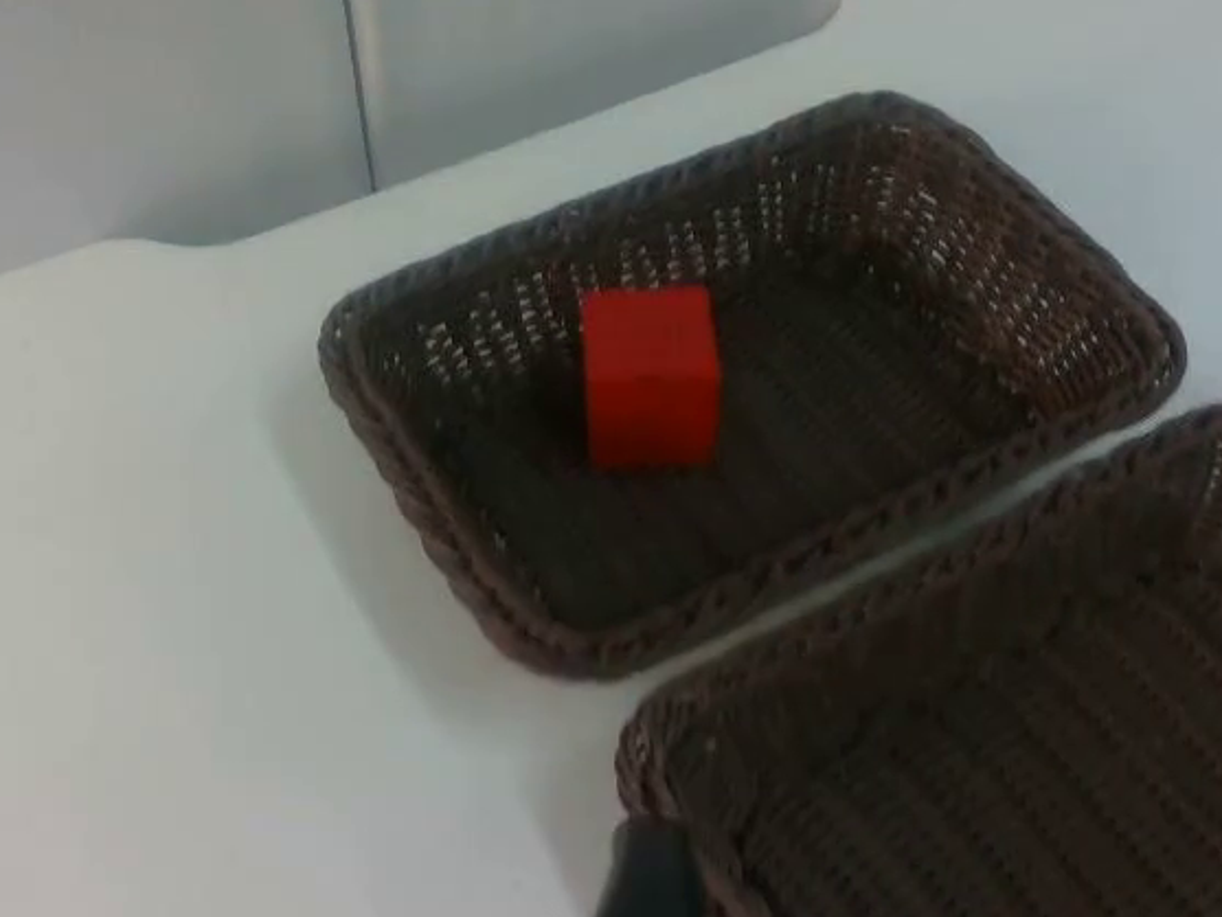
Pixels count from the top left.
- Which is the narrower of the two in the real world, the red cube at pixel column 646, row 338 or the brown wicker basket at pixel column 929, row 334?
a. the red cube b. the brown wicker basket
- a
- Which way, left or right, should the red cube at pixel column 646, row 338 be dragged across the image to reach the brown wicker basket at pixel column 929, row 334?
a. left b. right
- b
